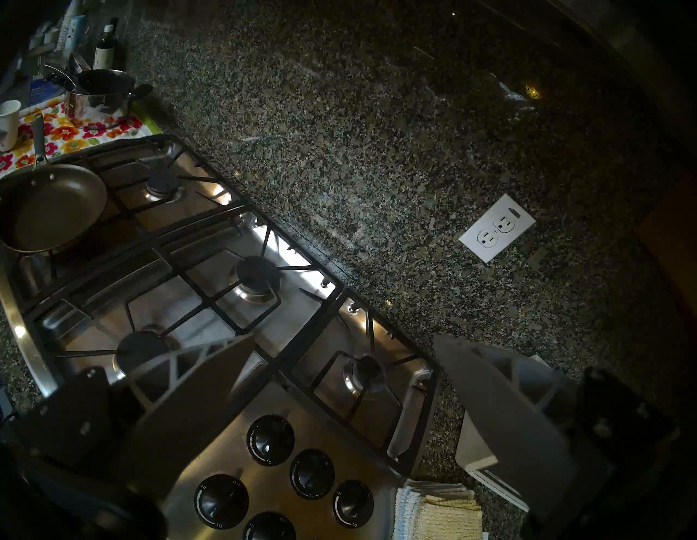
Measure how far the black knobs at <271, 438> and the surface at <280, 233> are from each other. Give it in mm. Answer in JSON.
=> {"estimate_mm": 413}
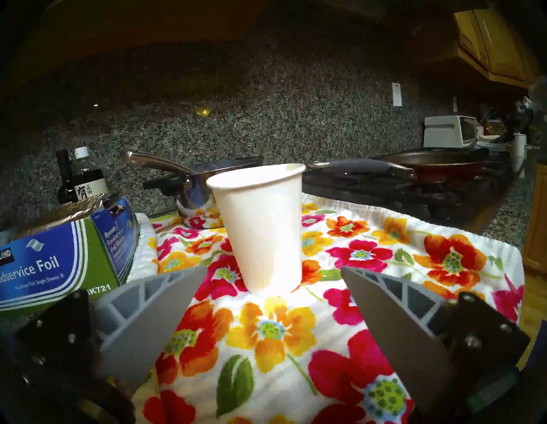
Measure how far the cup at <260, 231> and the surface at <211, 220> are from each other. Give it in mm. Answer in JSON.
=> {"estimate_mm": 239}
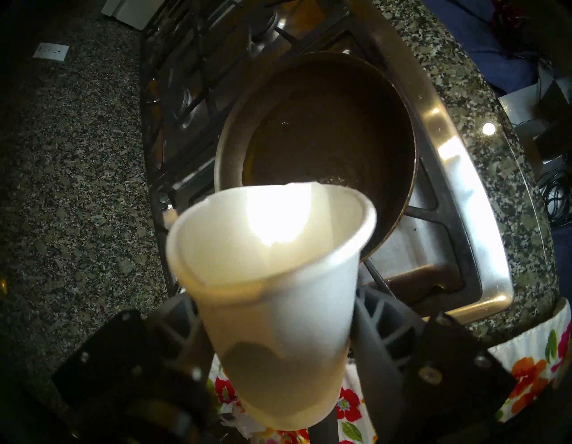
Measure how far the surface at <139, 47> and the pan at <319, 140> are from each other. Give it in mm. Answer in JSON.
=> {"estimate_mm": 823}
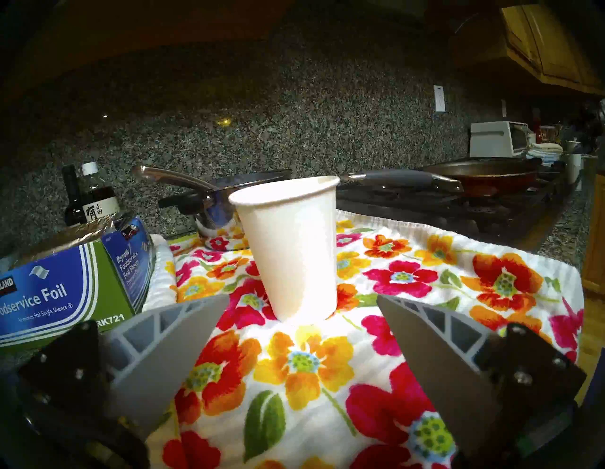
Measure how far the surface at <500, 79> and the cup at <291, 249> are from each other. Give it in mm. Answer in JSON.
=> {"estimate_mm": 1632}
